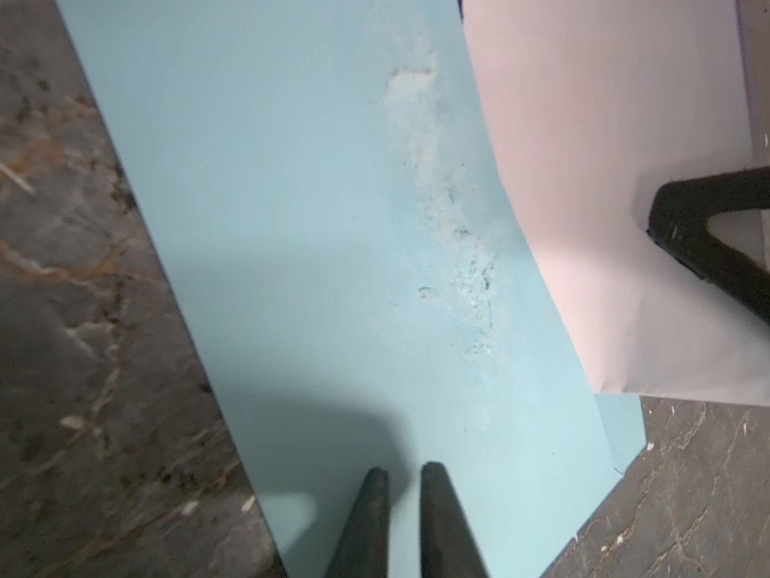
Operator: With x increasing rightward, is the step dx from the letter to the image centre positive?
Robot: no
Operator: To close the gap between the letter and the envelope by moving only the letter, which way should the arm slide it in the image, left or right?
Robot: left
